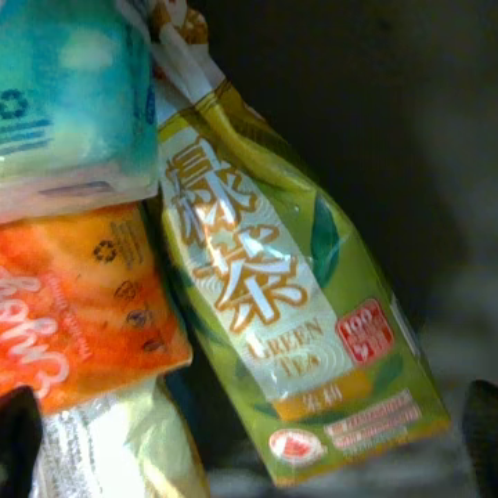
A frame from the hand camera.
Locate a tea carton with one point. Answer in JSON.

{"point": [288, 318]}

